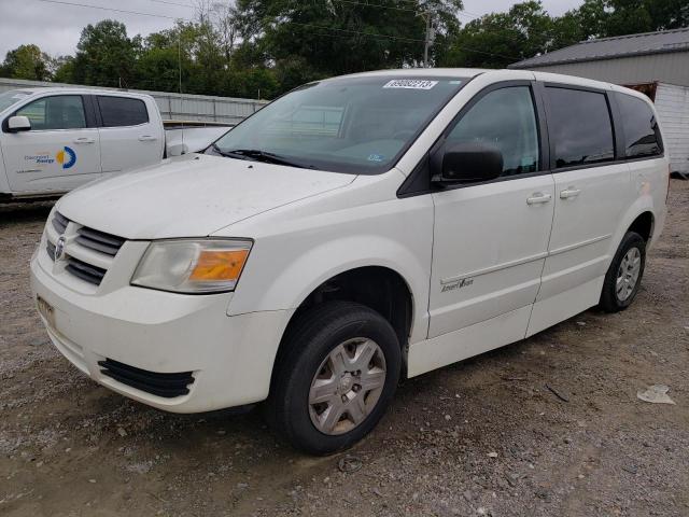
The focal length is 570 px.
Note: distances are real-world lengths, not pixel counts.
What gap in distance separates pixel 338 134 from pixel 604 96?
2210 millimetres

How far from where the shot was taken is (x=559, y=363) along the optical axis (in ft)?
12.2

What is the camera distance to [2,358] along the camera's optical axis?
3.49m

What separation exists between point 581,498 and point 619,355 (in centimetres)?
172

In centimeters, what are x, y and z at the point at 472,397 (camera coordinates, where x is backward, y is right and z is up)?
(-322, 72, -78)

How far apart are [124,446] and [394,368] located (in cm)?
130

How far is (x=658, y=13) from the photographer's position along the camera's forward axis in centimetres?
4856

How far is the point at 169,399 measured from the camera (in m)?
2.19

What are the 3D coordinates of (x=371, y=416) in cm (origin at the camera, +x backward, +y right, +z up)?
(-271, 13, -75)

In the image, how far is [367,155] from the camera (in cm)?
275

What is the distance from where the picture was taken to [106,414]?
2893 millimetres

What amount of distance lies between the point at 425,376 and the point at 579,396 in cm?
88

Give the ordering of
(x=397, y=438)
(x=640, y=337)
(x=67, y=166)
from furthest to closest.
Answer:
(x=67, y=166)
(x=640, y=337)
(x=397, y=438)

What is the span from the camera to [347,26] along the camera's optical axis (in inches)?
1647

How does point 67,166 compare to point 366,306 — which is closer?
point 366,306

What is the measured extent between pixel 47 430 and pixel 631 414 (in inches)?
118

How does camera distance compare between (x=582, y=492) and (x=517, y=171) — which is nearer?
(x=582, y=492)

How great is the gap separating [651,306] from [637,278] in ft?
1.11

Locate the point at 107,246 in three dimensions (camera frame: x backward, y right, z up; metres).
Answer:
(-2.30, -0.95, 0.05)

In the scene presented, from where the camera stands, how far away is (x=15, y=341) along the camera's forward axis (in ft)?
12.2

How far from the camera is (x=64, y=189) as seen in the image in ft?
25.1

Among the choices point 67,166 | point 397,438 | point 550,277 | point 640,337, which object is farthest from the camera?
point 67,166
